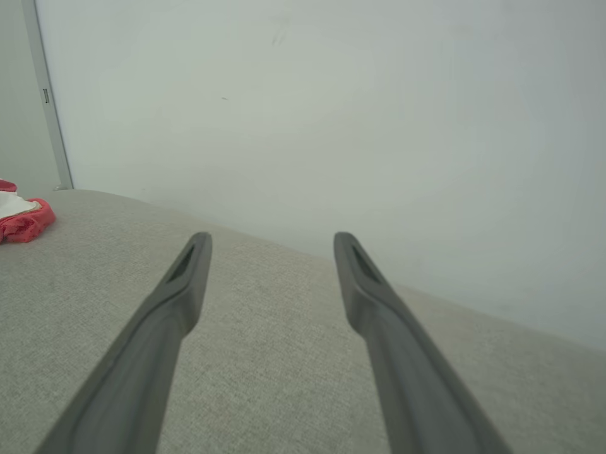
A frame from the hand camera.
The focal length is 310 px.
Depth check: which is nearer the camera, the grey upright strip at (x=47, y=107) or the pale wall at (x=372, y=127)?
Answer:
The pale wall
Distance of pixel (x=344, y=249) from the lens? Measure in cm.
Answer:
9.7 centimetres
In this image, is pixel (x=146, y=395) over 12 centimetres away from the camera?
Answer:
No
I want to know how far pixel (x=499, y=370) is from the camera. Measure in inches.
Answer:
9.2 inches
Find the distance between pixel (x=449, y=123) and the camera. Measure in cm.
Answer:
42.2 centimetres
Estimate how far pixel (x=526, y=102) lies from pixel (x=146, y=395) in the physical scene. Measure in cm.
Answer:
47.6 centimetres
